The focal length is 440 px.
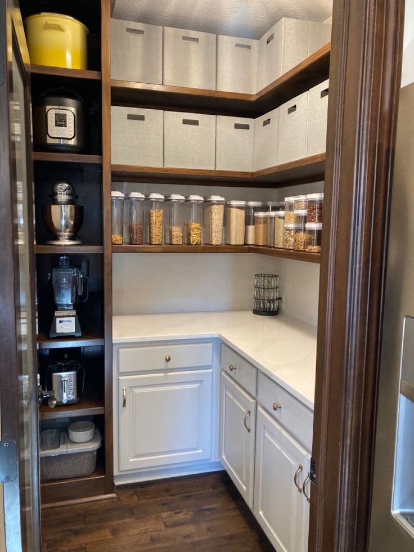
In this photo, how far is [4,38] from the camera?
73cm

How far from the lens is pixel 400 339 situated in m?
0.79

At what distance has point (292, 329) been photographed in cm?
242

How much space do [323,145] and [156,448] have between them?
1748mm

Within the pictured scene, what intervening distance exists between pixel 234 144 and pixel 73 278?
45.2 inches

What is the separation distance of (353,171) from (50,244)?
1.66 meters

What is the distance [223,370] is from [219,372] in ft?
0.17

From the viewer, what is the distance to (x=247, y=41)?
241 centimetres

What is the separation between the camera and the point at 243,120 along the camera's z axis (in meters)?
2.49

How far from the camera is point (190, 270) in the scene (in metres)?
2.83

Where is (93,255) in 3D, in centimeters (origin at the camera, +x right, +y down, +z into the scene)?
(-65, -12, 254)

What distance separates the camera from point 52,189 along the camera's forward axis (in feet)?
7.22

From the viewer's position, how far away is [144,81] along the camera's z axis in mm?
2283

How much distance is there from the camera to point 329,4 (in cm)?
215

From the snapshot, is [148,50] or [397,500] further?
[148,50]

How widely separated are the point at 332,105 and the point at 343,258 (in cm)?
32

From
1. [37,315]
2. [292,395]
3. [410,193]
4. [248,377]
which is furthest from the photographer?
[37,315]

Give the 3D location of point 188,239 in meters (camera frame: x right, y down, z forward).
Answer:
(-0.10, -0.21, 2.51)

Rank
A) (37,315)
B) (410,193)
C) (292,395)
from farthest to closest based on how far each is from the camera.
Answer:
1. (37,315)
2. (292,395)
3. (410,193)

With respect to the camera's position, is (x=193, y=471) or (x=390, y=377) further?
(x=193, y=471)

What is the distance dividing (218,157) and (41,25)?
3.44ft

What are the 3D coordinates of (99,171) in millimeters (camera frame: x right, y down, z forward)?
(-585, -568, 2391)
